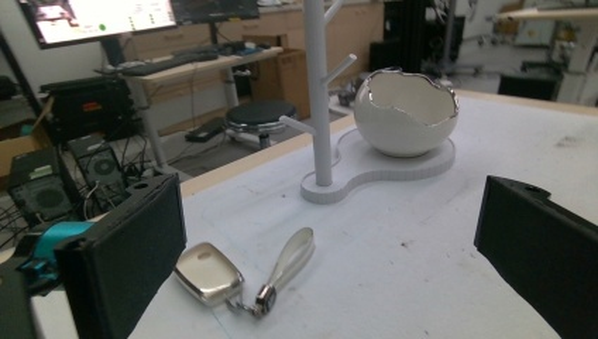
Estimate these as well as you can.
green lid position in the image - No green lid in this image.
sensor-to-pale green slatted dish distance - Pale green slatted dish not found.
